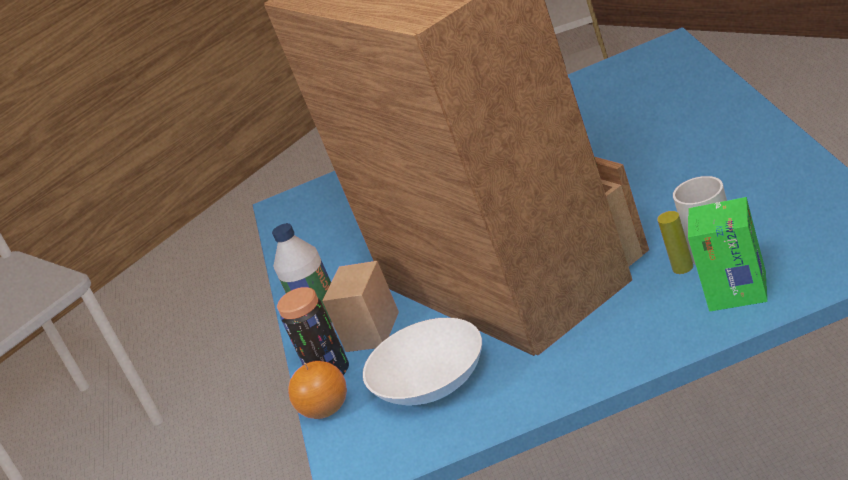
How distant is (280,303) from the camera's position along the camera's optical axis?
1.901 metres

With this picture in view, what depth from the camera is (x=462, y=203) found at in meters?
1.747

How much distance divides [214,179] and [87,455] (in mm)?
1272

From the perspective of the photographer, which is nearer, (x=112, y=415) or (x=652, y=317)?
(x=652, y=317)

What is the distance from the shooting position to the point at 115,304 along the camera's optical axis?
4243mm

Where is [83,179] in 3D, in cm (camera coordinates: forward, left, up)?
(426.7, 104.6, 18.6)

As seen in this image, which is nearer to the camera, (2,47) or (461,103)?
(461,103)

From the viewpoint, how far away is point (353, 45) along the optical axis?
173.7 centimetres

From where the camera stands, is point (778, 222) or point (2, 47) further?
point (2, 47)

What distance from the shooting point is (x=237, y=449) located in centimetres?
338.9

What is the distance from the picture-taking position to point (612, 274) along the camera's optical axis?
6.163 ft

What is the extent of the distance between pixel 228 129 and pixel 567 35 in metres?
1.205

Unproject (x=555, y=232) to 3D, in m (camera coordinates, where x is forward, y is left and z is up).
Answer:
(1.799, -0.170, 0.010)

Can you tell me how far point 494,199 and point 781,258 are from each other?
0.405m

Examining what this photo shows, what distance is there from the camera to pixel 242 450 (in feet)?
11.086

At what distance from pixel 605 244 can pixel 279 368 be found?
1.908m

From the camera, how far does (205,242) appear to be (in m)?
4.391
